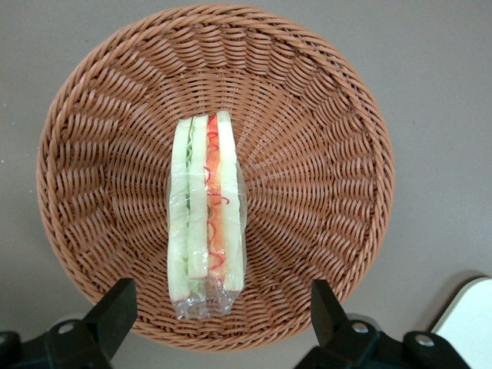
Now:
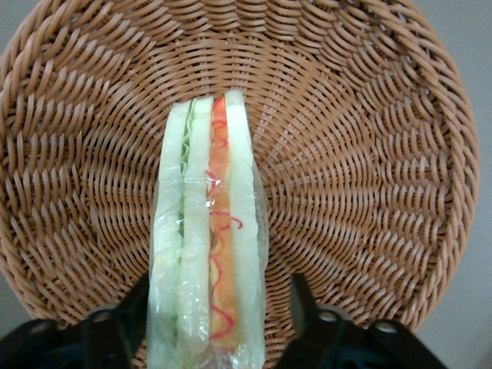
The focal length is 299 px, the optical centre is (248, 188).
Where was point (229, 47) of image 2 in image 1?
[219, 79]
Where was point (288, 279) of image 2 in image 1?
[265, 253]
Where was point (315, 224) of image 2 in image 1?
[284, 210]
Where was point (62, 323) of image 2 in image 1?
[94, 284]
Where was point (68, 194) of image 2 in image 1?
[97, 188]
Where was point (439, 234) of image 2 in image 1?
[370, 213]
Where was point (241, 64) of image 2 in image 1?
[228, 92]
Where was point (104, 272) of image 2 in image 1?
[122, 249]
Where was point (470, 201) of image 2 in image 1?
[389, 189]
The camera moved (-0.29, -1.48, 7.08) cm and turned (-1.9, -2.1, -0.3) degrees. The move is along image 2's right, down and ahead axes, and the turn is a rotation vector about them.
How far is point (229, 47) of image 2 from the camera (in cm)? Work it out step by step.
Match in image 1: (219, 79)
Lens distortion: small
Without the rotation = (219, 79) rotated by (1.9, 2.1, 0.3) degrees = (230, 68)
Disparity in y = 68 - 47 = 21 px
Pixels from centre = 68 - 188 = -120 px
Depth = (focal length × move down - pixels from centre × move ahead) / disparity = (299 × (-1.48) - (-120) × 7.08) / 21 = (-442.52 - (-849.6)) / 21 = 407.08 / 21 = 19.4 cm
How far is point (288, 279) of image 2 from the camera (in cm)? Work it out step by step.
Match in image 1: (265, 253)
Lens distortion: small
Without the rotation = (265, 253) rotated by (1.9, 2.1, 0.3) degrees = (276, 243)
Disparity in y = 243 - 279 = -36 px
Pixels from centre = 243 - 188 = 55 px
Depth = (focal length × move down - pixels from centre × move ahead) / disparity = (299 × (-1.48) - 55 × 7.08) / (-36) = (-442.52 - 389.4) / (-36) = -831.92 / (-36) = 23.1 cm
